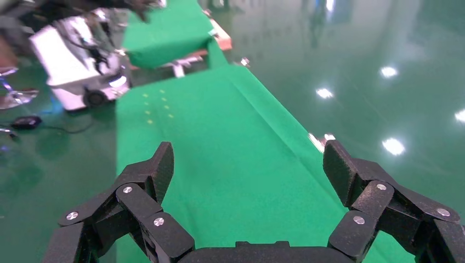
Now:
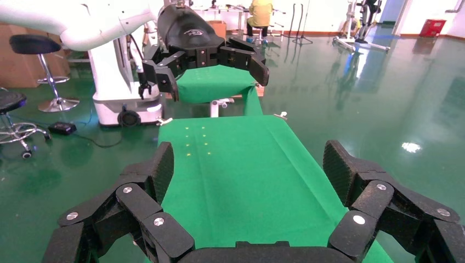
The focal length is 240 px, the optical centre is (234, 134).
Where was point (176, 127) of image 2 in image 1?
[134, 95]
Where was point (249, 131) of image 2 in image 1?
[211, 85]
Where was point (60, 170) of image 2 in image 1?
[36, 165]
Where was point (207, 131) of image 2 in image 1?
[167, 94]
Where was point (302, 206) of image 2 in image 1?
[269, 150]
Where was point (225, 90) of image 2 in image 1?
[184, 47]
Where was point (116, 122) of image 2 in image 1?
[82, 105]
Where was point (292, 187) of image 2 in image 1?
[258, 133]
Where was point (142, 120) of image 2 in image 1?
[110, 97]
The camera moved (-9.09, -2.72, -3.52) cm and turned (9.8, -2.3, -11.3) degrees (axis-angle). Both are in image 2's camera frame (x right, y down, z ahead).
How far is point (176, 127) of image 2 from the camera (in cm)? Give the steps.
Match in image 1: (134, 95)
Lens distortion: small
With the camera's turn undone = (134, 95) rotated by (-9.8, 2.3, 11.3) degrees = (152, 119)
Parallax in x = 152 - 176 = -24 px
Pixels from centre = 152 - 234 = -82 px
Depth = (focal length × move right - pixels from centre × move ahead) / parallax = (240 × (-9.09) - (-82) × (-3.52)) / (-24) = (-2181.6 - 288.64) / (-24) = -2470.24 / (-24) = 102.9 cm
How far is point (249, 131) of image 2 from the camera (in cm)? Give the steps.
Match in image 1: (211, 85)
Lens distortion: small
With the camera's turn undone = (211, 85) rotated by (-9.8, 2.3, 11.3) degrees = (227, 124)
Parallax in x = 227 - 249 = -22 px
Pixels from centre = 227 - 234 = -7 px
Depth = (focal length × move right - pixels from centre × move ahead) / parallax = (240 × (-9.09) - (-7) × (-3.52)) / (-22) = (-2181.6 - 24.64) / (-22) = -2206.24 / (-22) = 100.3 cm
